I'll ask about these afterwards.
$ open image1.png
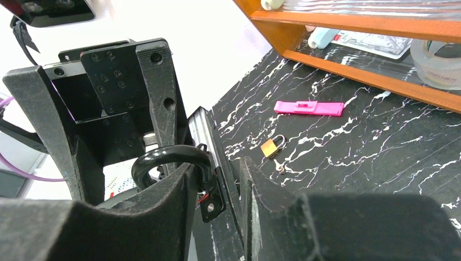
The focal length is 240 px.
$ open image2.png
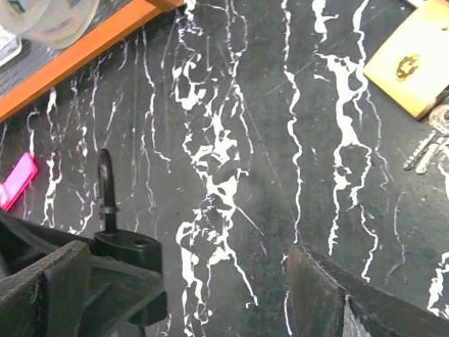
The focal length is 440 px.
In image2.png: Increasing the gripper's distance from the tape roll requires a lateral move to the right.
